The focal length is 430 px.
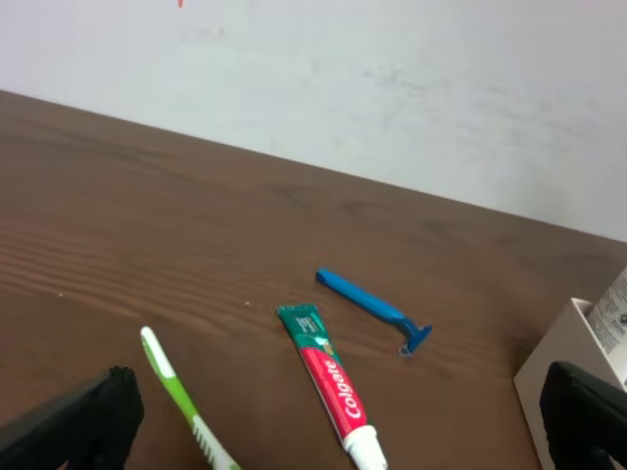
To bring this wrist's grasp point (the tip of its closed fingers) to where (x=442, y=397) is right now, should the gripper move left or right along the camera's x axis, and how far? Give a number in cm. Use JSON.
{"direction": "right", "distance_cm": 9.3}

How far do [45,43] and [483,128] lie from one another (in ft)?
1.923

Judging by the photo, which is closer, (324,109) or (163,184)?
(163,184)

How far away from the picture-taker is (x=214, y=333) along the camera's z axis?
1.040ft

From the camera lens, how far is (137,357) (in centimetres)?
28.6

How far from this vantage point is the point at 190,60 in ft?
1.812

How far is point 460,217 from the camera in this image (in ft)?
1.920

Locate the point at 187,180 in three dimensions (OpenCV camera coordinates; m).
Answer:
(-0.146, -0.063, 0.498)

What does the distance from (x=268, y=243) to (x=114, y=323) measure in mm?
167

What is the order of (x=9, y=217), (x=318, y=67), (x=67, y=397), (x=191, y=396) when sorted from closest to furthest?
(x=67, y=397) < (x=191, y=396) < (x=9, y=217) < (x=318, y=67)

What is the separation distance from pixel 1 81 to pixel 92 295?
17.63 inches

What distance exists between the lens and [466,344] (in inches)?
14.49

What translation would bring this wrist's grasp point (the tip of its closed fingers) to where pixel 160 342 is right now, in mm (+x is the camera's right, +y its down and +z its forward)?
(-110, 41, 205)

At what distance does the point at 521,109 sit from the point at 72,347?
22.13 inches

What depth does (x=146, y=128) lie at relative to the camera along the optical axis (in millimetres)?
593

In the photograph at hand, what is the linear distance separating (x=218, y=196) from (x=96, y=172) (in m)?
0.133

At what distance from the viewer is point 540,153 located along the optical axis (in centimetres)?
57.7

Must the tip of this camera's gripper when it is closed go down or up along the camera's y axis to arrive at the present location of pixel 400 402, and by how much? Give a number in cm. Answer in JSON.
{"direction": "down", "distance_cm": 8.6}

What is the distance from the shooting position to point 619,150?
0.565m

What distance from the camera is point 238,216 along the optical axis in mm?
461

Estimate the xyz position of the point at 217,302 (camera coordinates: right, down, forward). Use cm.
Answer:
(-7.7, 5.4, 34.5)

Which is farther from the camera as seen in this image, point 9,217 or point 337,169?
point 337,169

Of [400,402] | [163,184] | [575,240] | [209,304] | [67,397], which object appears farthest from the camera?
[575,240]

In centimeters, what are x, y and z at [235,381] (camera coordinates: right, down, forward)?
(-5.2, 9.9, 28.6)

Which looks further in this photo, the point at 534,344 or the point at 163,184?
the point at 163,184

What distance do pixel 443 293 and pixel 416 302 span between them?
41mm

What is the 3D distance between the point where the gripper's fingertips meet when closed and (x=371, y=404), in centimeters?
21.9
